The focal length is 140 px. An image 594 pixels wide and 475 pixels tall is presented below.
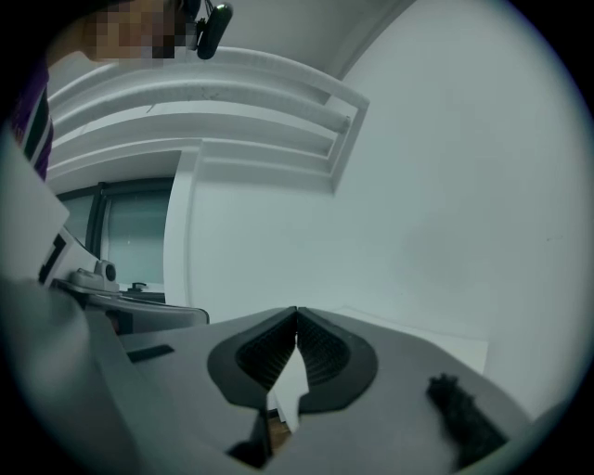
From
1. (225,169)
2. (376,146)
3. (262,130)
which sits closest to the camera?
(376,146)

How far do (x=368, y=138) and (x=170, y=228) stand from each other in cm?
119.3

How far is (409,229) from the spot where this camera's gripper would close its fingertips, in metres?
0.653

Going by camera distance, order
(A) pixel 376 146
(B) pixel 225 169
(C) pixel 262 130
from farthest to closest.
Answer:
(C) pixel 262 130, (B) pixel 225 169, (A) pixel 376 146

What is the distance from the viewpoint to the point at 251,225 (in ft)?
2.498

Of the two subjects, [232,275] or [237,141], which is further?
[237,141]

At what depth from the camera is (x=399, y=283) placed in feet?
1.828

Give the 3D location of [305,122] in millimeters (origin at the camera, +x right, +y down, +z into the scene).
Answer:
(59, -879, 899)

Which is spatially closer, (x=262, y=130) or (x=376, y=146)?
(x=376, y=146)

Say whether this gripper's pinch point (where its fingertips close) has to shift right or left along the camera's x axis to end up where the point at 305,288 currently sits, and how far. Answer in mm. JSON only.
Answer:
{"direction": "right", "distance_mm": 54}

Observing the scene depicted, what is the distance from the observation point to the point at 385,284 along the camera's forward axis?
0.628 m

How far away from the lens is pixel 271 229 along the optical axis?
2.642 feet

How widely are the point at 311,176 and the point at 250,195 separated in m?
0.483

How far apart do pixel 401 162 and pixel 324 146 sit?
2.365 ft

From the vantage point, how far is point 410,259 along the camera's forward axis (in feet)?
1.687

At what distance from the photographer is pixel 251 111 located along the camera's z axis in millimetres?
740

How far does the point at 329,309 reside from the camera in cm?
85.8

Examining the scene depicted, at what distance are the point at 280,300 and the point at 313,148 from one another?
114.9cm

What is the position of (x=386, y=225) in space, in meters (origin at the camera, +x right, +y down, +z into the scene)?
(0.443, -0.057, 0.633)

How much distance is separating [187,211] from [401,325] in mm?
1197

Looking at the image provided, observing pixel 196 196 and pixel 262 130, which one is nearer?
pixel 196 196

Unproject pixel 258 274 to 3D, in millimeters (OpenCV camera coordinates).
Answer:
(-215, 200, 731)

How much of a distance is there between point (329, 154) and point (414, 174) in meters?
0.767

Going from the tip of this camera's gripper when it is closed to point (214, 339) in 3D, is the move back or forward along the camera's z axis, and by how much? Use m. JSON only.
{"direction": "back", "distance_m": 0.051}

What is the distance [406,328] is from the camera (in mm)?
469

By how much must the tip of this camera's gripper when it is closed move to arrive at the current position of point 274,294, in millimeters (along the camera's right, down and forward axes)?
(-126, 266, 636)

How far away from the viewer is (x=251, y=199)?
78.7 cm
